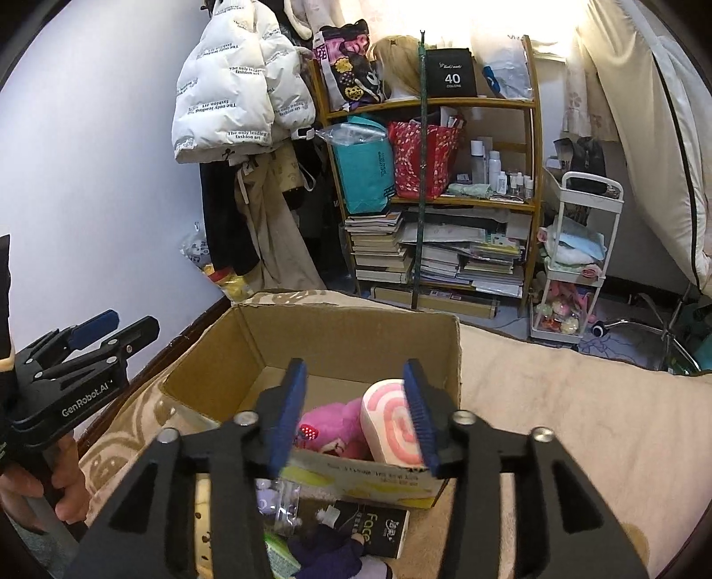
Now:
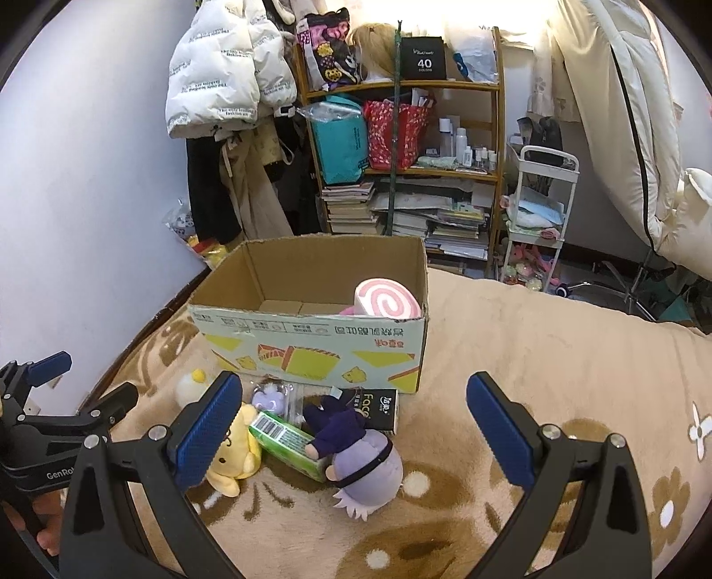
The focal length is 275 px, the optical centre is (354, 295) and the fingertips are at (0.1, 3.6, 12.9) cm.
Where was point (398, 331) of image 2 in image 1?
[411, 477]
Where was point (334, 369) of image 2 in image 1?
[333, 485]
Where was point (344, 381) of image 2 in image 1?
[345, 493]
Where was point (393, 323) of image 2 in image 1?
[403, 471]
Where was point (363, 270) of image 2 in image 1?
[380, 349]
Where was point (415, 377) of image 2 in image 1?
[431, 500]
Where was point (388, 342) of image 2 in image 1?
[398, 481]
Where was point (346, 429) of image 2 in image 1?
[336, 571]
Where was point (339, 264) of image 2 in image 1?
[350, 340]
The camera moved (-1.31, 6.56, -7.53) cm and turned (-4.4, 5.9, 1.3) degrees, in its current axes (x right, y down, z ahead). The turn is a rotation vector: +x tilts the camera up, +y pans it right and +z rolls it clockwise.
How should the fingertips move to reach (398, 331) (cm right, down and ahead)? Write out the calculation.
Same point in image 1: (411, 477)
Lens distortion: too large to triangulate
Depth ≈ 21.8 cm
Right of the camera = (x - centre x) · depth / focal length = (398 - 354) · 21.8 / 275 = 3.5 cm
Down from the camera = (y - centre y) · depth / focal length = (331 - 295) · 21.8 / 275 = 2.9 cm
Offset = (right, down, depth) - fingertips = (3.5, 2.9, 21.8) - (0.1, 3.6, 12.9) = (3.4, -0.7, 8.9) cm
Between the fingers? no
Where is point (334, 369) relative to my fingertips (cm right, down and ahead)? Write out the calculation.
Same point in image 1: (333, 485)
Lens distortion: too large to triangulate
Depth ≈ 26.6 cm
Right of the camera ≈ -2.0 cm
Down from the camera ≈ 7.3 cm
Offset = (right, down, depth) - fingertips = (-2.0, 7.3, 26.6) - (0.1, 3.6, 12.9) = (-2.1, 3.7, 13.7) cm
Between the fingers? no
